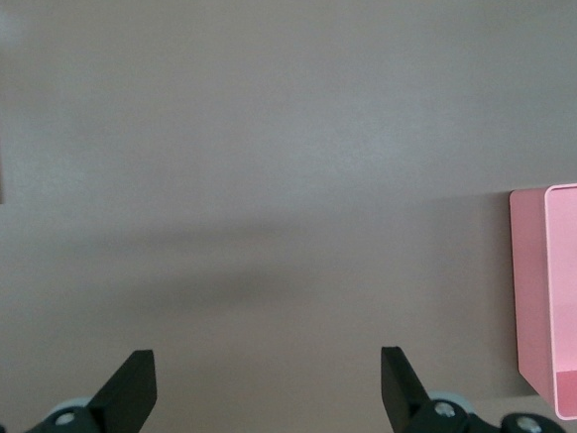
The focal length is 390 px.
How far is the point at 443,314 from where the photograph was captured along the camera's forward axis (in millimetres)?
602

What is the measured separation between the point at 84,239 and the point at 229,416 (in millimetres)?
367

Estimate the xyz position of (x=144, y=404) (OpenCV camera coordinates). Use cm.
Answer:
(-5.3, 6.9, 14.1)

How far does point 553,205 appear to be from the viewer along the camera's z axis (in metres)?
0.580

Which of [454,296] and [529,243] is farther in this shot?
[454,296]

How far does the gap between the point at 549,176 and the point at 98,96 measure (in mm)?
702

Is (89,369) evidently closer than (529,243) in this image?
No

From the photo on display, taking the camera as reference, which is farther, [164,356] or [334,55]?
[164,356]

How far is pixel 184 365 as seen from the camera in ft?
2.029

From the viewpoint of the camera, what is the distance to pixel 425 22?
22.12 inches

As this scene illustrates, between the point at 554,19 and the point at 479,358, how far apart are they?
53.2cm

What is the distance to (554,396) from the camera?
50.9 centimetres

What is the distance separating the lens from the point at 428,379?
611 mm

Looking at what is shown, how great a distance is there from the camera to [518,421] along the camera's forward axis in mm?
97

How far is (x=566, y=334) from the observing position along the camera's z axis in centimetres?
59.5

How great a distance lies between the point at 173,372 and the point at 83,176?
1.115ft

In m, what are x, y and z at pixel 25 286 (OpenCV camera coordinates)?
(-0.418, 0.112, 0.613)
